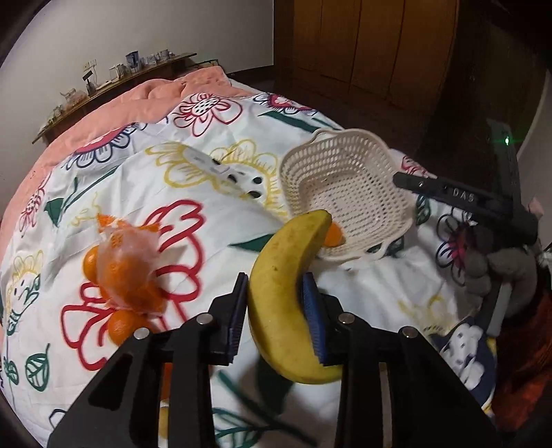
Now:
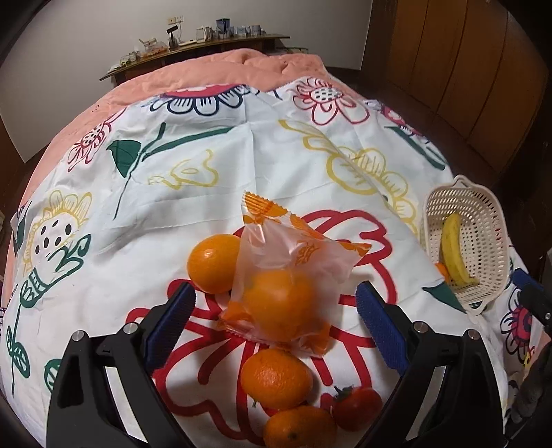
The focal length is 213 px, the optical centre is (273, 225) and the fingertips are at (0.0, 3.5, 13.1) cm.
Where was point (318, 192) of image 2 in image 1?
[157, 196]
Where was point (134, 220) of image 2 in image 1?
[58, 253]
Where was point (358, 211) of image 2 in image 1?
[180, 201]
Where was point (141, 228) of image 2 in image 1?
[64, 258]
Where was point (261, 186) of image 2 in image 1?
[124, 206]
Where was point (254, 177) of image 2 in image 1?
[120, 202]
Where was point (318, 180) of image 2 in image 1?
[158, 187]
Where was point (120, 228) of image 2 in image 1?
[52, 261]
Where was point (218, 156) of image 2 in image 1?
[101, 194]
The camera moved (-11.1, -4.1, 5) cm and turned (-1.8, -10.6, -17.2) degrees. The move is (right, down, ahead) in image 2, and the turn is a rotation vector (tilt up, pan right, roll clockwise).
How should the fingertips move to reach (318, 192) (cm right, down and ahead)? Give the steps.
Same point in image 1: (157, 196)
Lens distortion: too large to triangulate
Depth ≈ 17.4 cm
Right of the camera = (x − centre x) × depth / focal length = (318 − 273) × 17.4 / 213 = 3.7 cm
Down from the camera = (y − centre y) × depth / focal length = (192 − 225) × 17.4 / 213 = -2.7 cm
From the fingertips = (right, down, depth) − fingertips = (3.7, -2.7, 17.4) − (0.0, 3.5, 13.1) = (3.7, -6.2, 4.3) cm
Between the fingers? no
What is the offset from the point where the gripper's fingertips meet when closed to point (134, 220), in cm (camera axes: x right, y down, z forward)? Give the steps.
Same point in image 1: (58, 253)
Lens distortion: too large to triangulate
Depth ≈ 15.0 cm
Right of the camera ≈ -11.7 cm
Down from the camera ≈ -0.5 cm
From the fingertips = (right, down, depth) − fingertips = (-11.7, -0.5, 15.0) − (0.0, 3.5, 13.1) = (-11.7, -4.0, 1.9) cm
Between the fingers? no
